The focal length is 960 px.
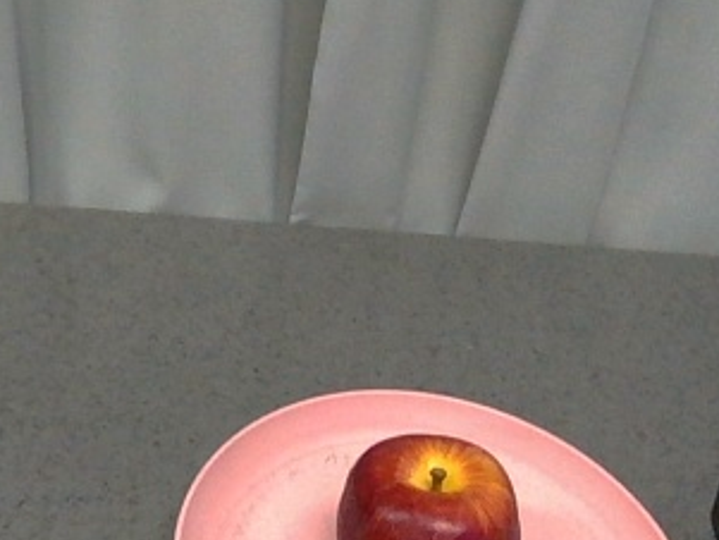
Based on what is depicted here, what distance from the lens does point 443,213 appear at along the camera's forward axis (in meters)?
0.74

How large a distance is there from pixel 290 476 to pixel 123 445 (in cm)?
9.4

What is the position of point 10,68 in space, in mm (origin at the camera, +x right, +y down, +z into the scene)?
(-248, -144, 657)

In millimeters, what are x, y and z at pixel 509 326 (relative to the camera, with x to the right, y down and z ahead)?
(98, 38, 652)

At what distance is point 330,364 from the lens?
0.59 meters

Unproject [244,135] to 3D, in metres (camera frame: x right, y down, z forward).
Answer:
(-0.084, -0.098, 0.695)

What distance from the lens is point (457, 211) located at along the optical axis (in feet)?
2.44

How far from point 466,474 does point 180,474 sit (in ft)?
0.53

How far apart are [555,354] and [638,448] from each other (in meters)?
0.09

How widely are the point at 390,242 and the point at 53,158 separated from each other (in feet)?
0.86

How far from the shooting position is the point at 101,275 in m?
0.64

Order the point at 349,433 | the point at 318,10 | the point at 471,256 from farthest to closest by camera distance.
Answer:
the point at 471,256 → the point at 318,10 → the point at 349,433

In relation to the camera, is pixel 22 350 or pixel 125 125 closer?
pixel 22 350

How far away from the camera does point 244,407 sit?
0.54 meters

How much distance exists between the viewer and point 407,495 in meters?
0.39

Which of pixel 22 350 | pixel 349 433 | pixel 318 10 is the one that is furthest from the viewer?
pixel 318 10

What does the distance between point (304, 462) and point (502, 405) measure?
0.472 ft

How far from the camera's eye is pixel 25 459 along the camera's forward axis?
479mm

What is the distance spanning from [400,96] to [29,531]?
0.40 m

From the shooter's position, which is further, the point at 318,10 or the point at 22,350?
the point at 318,10

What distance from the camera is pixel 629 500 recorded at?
473mm

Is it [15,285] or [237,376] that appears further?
[15,285]

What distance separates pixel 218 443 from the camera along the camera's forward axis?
512 mm
